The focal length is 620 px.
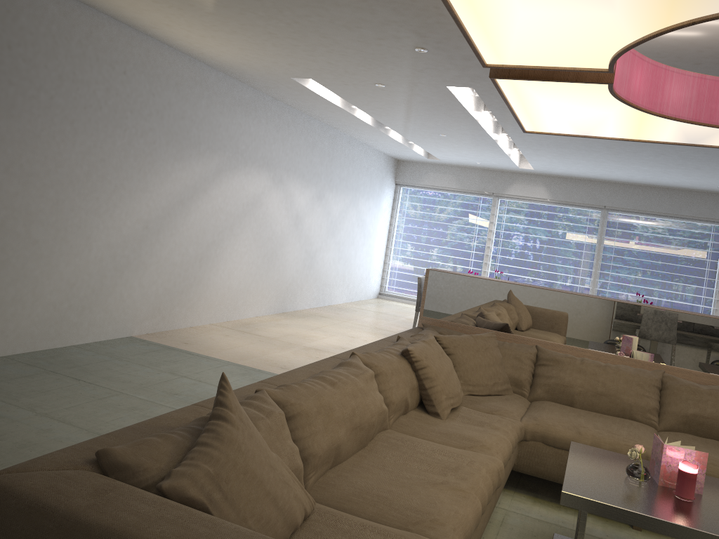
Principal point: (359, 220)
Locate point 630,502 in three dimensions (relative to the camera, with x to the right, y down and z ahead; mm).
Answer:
(944, 982, 2159)

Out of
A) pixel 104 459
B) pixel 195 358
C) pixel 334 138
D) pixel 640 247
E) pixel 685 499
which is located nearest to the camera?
pixel 104 459

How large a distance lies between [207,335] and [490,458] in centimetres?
390

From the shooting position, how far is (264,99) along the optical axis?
6.78m

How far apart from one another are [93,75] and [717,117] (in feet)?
13.3

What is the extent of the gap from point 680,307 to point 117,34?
8.73 m

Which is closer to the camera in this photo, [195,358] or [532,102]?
[532,102]

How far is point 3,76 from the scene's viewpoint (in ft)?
12.9

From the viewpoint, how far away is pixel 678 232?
9.58 m

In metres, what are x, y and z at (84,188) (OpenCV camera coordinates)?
(-2.06, -0.24, 4.65)

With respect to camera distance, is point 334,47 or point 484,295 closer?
point 484,295

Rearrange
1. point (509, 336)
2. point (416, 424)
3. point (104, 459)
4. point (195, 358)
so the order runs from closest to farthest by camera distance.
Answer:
1. point (104, 459)
2. point (416, 424)
3. point (509, 336)
4. point (195, 358)

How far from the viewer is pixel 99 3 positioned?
4358 mm

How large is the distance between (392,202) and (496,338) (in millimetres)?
7584

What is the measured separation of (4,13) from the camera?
3.88 meters

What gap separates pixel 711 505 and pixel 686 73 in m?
1.77

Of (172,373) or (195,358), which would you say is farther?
(195,358)

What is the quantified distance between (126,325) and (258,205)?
2175mm

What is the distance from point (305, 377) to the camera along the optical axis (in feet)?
7.76

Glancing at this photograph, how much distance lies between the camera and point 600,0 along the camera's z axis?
163 cm

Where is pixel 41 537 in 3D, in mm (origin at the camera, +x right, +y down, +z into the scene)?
(-591, 587, 1151)

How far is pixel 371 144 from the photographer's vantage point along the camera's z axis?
9.63 meters

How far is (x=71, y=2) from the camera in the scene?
4.32m
